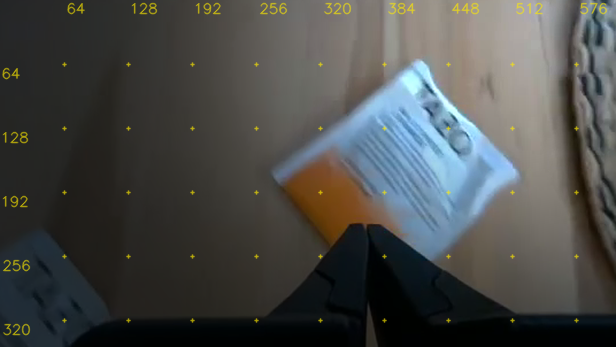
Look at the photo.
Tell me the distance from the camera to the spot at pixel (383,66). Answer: 0.156 m.
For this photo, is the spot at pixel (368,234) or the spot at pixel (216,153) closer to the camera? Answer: The spot at pixel (368,234).
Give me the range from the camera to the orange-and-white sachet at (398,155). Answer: 0.149 m.
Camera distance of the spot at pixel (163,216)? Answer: 0.134 m.
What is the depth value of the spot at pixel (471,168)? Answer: 0.152 m.
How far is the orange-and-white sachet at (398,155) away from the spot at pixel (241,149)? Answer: 0.062 m.
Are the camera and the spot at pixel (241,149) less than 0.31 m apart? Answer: Yes.
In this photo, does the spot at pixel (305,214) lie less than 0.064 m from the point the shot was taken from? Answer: No.
